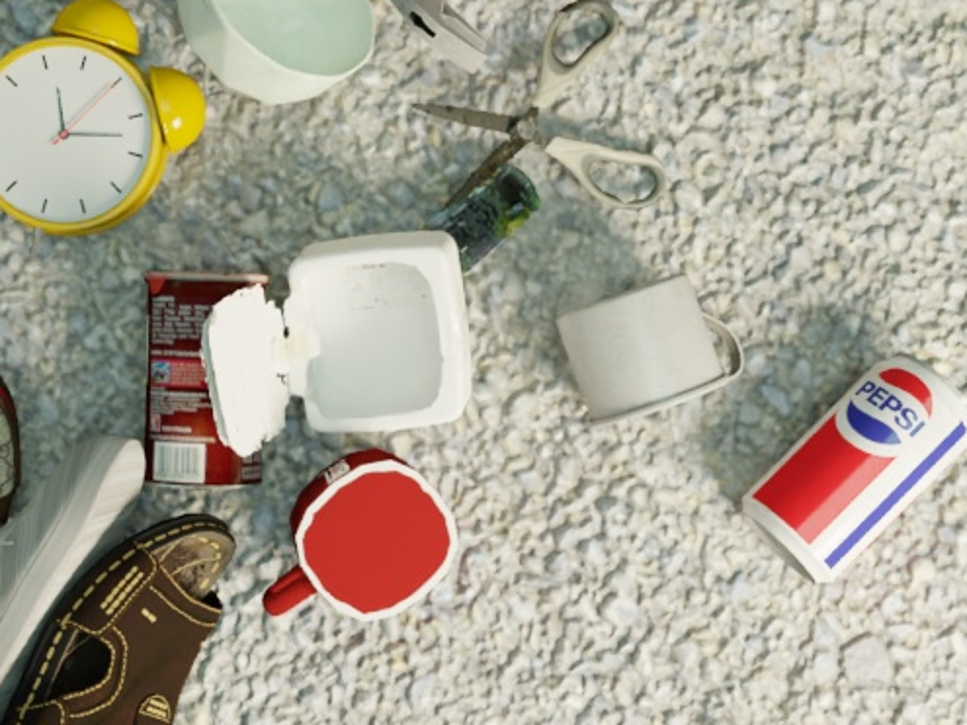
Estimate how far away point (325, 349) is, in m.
0.931
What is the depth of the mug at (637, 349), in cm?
103.6
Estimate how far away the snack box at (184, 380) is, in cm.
102.0
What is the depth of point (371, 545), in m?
0.972
